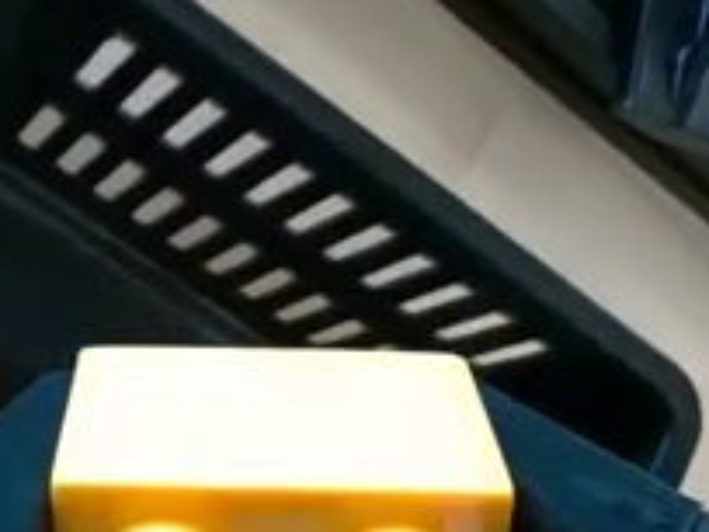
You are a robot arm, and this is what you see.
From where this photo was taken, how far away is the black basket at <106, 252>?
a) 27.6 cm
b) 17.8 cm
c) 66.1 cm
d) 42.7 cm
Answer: b) 17.8 cm
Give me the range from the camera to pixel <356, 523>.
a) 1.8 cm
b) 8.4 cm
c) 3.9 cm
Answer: b) 8.4 cm
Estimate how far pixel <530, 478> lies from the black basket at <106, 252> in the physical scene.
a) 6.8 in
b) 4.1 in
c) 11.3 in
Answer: b) 4.1 in
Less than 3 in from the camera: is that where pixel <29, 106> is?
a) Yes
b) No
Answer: b) No
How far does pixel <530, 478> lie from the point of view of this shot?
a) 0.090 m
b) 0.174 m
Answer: a) 0.090 m
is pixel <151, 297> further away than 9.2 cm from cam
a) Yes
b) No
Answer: a) Yes
